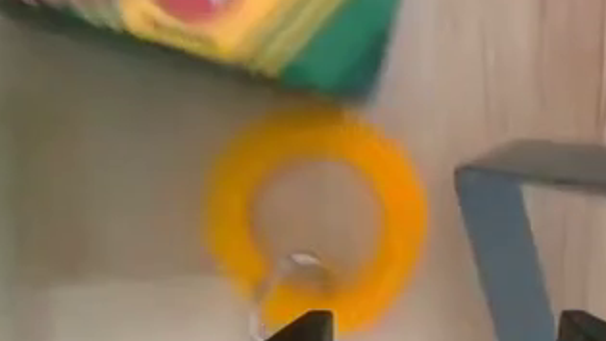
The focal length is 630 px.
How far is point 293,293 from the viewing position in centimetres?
14.2

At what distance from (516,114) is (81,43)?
3.83 inches

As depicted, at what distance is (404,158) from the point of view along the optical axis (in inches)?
5.68

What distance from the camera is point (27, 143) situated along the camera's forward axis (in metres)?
0.14

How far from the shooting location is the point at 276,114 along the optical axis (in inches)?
5.50

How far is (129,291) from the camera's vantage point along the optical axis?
5.52 inches

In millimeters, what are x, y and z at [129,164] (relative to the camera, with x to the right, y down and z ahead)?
(-35, -1, 138)

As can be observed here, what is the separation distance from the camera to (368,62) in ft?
0.39

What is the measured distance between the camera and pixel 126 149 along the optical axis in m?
0.14

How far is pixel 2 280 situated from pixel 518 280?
117 millimetres

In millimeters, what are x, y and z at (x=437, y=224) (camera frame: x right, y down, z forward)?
(33, 13, 148)

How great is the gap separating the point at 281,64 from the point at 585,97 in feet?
0.27

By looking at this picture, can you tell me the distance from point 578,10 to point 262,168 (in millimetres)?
86

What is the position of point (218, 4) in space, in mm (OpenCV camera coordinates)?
(-14, -28, 111)

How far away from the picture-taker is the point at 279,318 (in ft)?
0.47

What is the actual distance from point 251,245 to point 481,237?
56mm

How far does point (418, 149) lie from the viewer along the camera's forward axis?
5.75 inches

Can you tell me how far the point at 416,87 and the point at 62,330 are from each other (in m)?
0.09
